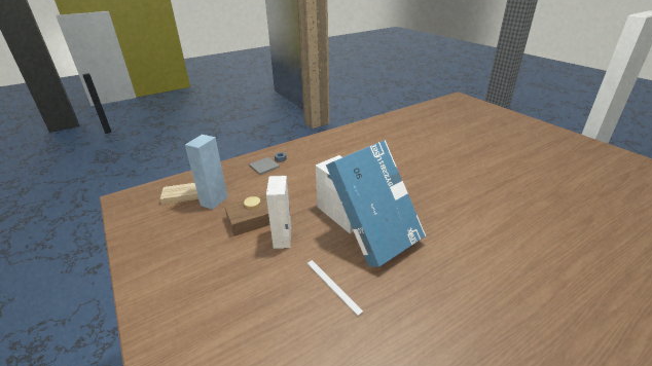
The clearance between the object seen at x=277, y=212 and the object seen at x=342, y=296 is 50 millimeters.
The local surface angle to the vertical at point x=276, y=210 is 0 degrees.
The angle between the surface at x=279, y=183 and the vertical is 89 degrees.
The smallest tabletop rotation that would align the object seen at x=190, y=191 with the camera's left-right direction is 13 degrees.
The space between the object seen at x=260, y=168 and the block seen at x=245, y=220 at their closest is 119 millimeters.
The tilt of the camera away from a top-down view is 56 degrees.
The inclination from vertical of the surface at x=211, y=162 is 0 degrees.
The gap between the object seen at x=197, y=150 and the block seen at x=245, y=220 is 41 millimeters.
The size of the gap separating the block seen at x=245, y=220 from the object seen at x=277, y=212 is 14 millimeters.
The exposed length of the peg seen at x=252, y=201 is 7 millimeters.
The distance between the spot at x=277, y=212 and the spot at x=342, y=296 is 167 millimeters.
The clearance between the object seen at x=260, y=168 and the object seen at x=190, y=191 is 126 millimeters.
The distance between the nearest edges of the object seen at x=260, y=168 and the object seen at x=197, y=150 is 100 millimeters.
